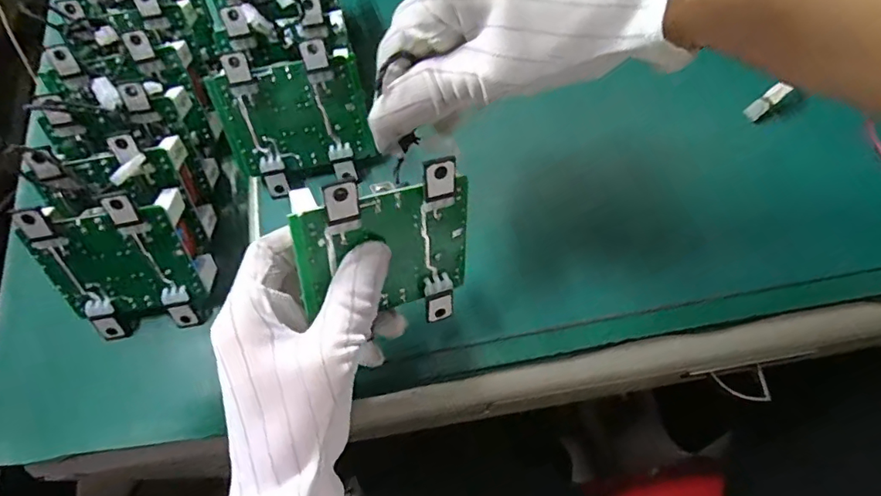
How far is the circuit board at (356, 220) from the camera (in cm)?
26.4
